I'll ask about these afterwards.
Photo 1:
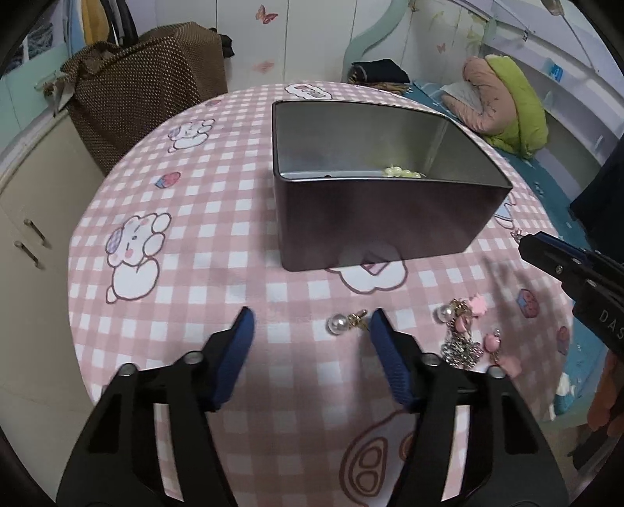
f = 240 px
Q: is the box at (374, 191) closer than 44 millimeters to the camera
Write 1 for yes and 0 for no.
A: 0
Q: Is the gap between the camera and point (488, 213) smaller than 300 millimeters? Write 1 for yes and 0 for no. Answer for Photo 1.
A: 1
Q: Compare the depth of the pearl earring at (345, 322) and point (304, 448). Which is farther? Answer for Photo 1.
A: the pearl earring at (345, 322)
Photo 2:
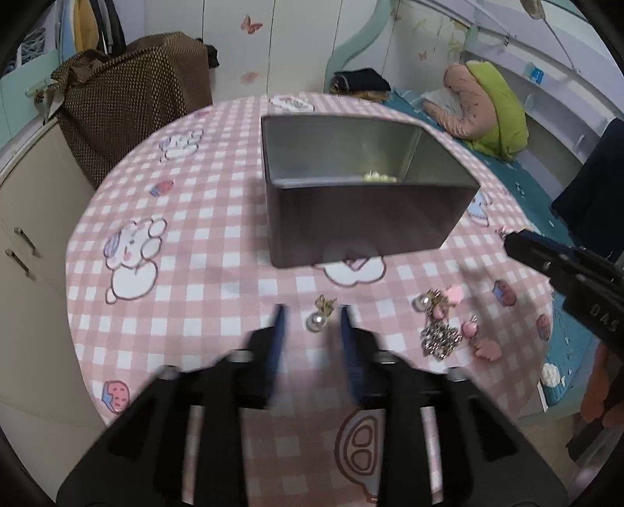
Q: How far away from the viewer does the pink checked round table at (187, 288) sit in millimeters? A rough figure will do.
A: 140 millimeters
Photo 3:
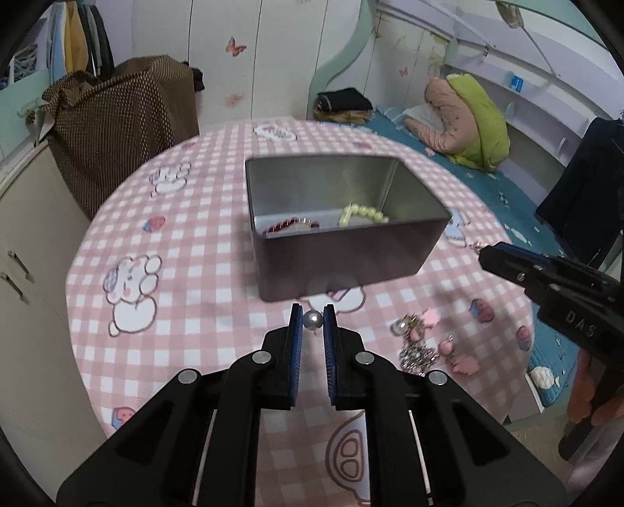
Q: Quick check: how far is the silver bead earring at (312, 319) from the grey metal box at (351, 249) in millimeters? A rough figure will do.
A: 50 millimeters
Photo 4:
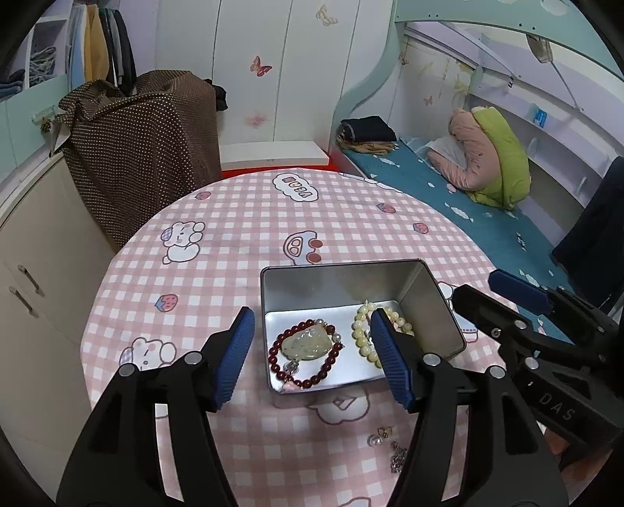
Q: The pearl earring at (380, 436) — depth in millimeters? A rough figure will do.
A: 146 millimeters
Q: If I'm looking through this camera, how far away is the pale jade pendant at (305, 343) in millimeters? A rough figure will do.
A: 195 millimeters
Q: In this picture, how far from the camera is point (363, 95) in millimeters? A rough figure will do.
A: 1276 millimeters
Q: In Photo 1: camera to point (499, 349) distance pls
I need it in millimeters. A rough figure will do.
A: 114 millimeters
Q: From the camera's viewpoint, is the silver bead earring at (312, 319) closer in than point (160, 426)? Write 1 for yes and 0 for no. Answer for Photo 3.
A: 0
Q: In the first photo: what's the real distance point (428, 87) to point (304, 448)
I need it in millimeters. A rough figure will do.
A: 1870 millimeters
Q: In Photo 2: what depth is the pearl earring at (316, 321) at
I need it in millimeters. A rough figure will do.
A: 137 millimeters
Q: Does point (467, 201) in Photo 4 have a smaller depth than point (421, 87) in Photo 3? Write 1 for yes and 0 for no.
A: 1
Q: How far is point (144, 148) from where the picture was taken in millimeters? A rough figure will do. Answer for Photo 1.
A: 225 millimeters
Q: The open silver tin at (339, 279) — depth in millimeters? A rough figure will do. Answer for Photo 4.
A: 199 millimeters
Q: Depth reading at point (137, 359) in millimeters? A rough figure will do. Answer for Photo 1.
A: 101 millimeters
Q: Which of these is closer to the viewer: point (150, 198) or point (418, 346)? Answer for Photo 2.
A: point (418, 346)
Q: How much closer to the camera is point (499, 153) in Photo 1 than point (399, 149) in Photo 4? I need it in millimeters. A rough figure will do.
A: 546 millimeters
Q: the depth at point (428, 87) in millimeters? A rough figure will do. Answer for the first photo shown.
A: 1233 millimeters
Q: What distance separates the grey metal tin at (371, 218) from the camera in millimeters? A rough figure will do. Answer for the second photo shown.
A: 134 millimeters
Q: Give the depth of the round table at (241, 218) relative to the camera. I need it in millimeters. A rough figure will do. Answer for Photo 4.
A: 320 millimeters
